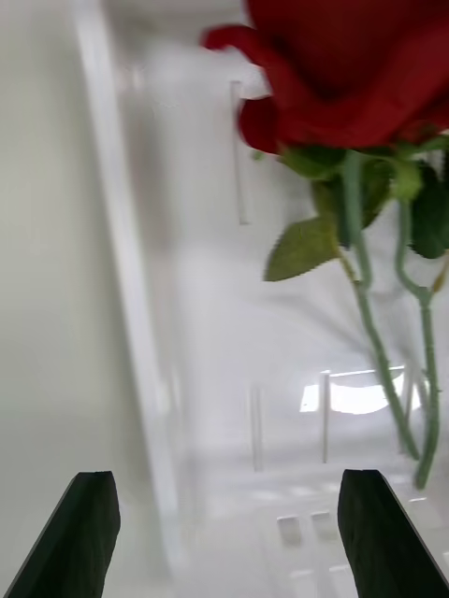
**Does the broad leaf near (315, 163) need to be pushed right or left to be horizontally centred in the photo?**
left

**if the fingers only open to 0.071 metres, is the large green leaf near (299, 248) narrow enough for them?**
yes

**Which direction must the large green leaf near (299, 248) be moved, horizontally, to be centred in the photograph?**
left

